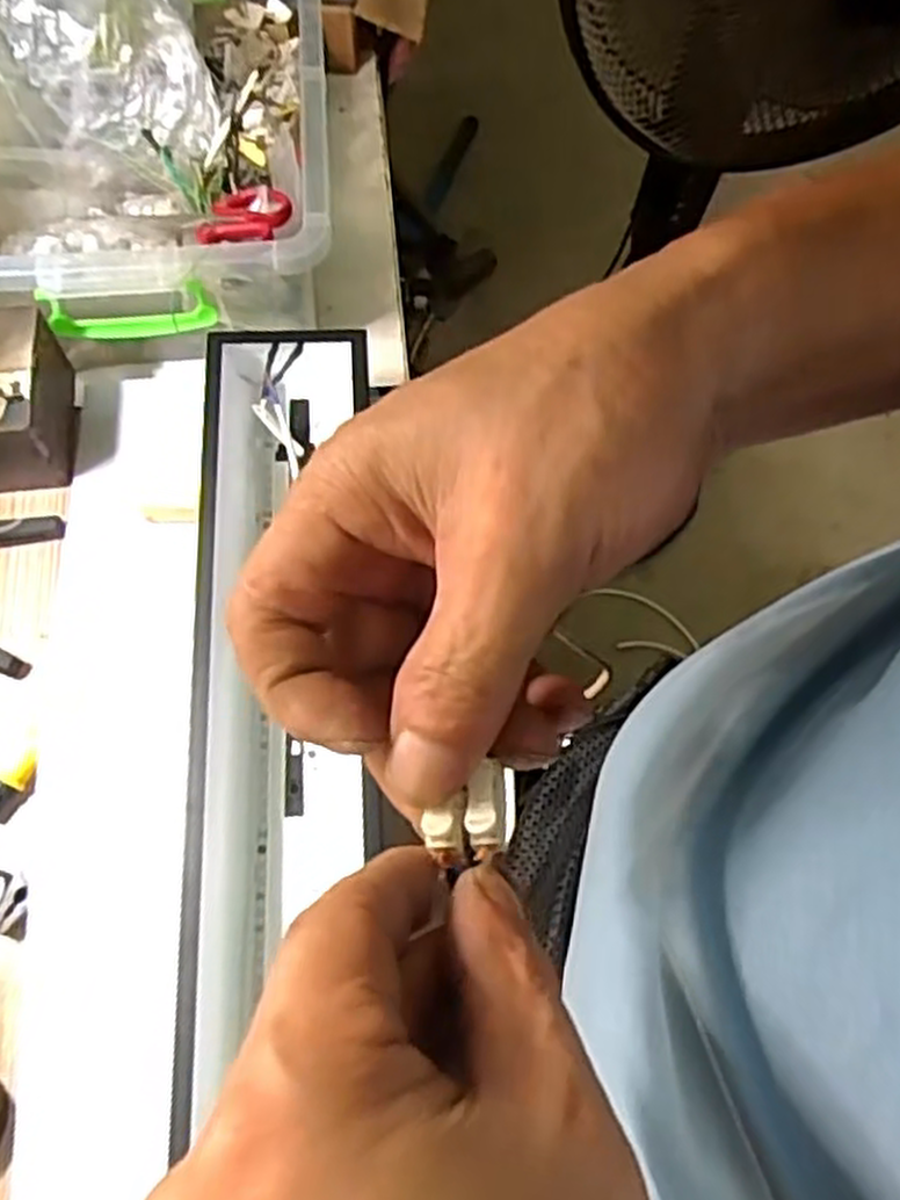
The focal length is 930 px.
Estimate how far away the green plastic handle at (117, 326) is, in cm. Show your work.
Opposite edges: (45, 319), (218, 306)
Actual size ≈ 11.8 cm
Size in the image = √((218 − 45)² + (319 − 306)²) = 173 px
Distance from the camera = focal length × actual size ÷ size in the image = 930 × 11.8 ÷ 173 = 63.4 cm
